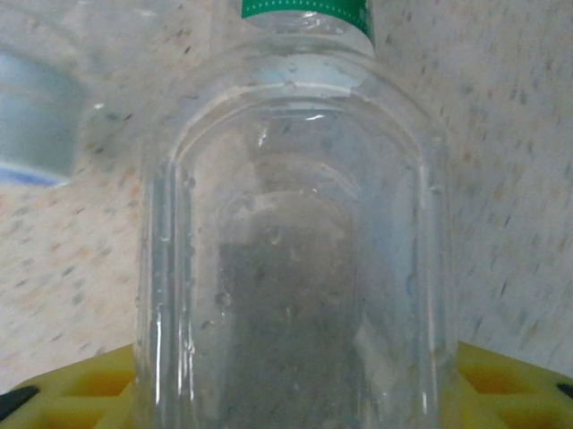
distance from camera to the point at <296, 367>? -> Roughly 10.2 cm.
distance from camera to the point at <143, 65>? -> Roughly 11.3 cm.
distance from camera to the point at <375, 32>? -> Roughly 12.2 cm.
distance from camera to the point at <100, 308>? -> Roughly 10.4 cm.
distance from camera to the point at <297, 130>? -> Roughly 11.3 cm.
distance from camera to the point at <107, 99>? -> Roughly 11.1 cm.
